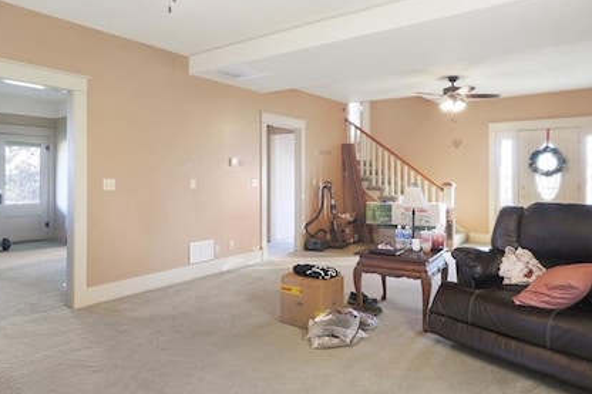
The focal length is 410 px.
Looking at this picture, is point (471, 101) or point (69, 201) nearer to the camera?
point (69, 201)

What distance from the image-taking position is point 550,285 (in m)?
2.40

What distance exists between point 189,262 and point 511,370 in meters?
3.67

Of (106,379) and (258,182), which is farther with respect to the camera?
(258,182)

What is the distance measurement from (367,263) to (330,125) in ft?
14.3

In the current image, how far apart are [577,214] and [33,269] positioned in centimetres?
627

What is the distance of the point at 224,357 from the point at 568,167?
21.6ft

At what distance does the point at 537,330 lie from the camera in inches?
90.7

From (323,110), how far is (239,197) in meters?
2.49

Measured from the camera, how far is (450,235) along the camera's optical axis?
665 centimetres

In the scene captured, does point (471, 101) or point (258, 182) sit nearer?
point (258, 182)

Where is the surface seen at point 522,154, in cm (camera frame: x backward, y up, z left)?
(-707, 78, -414)

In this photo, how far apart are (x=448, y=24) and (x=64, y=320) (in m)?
4.09

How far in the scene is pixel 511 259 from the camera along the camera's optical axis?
2.92 meters

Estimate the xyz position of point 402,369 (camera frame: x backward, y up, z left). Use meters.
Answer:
(-2.63, -1.09, -0.69)

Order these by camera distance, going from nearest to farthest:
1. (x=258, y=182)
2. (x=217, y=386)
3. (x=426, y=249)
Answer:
(x=217, y=386)
(x=426, y=249)
(x=258, y=182)

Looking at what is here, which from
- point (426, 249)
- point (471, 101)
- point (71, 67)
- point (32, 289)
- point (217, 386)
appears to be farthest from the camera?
point (471, 101)

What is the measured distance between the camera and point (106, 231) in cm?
433

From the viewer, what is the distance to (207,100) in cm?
522

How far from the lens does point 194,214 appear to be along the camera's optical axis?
514 cm

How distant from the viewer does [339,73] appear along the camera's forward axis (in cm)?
476

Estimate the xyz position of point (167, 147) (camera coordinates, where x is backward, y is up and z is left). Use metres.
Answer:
(-4.81, 0.58, 1.45)

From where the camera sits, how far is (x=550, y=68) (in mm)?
5174
